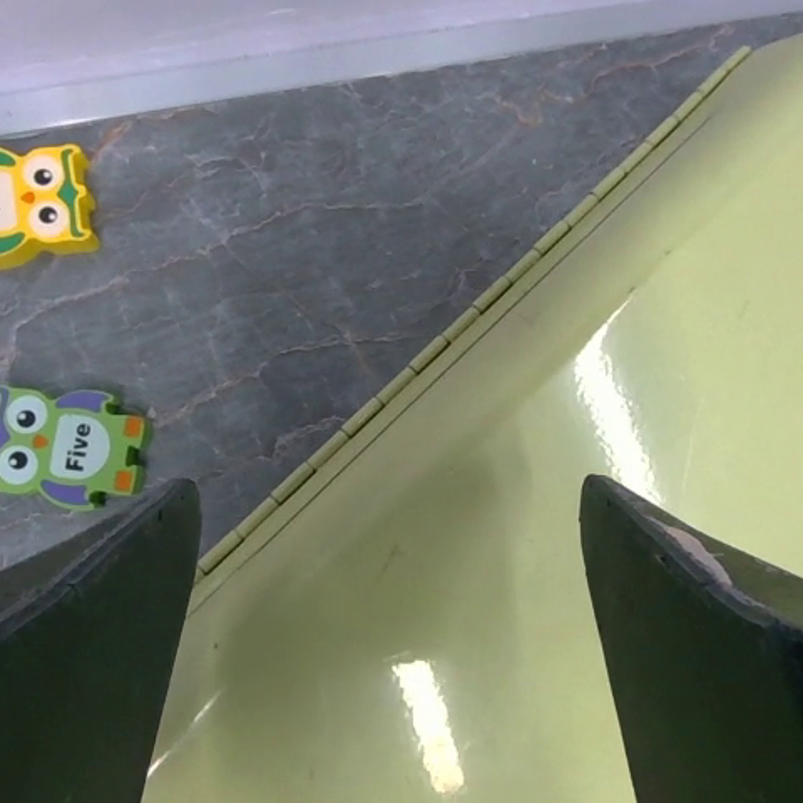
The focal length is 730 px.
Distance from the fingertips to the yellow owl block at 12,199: 28 centimetres.
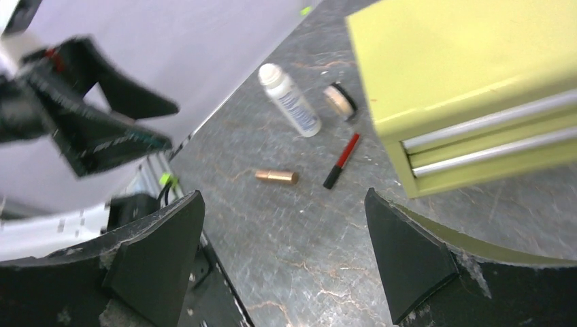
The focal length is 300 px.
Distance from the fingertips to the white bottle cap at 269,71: 31 centimetres.
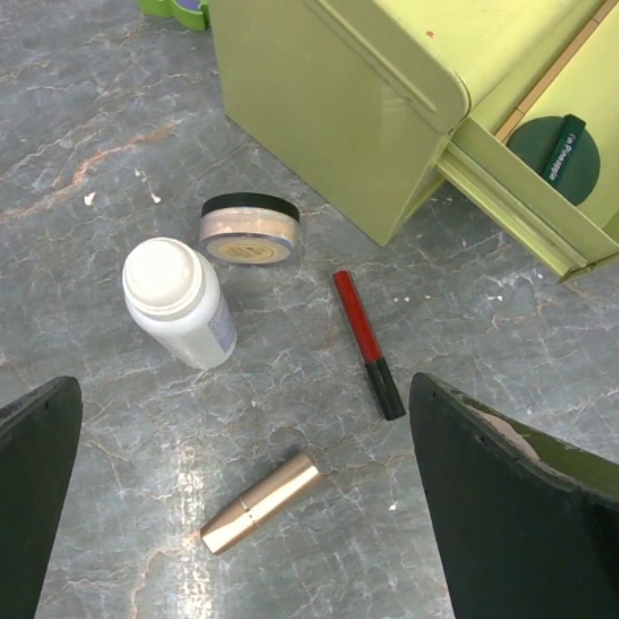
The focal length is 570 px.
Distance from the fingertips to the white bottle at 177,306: 9 centimetres.
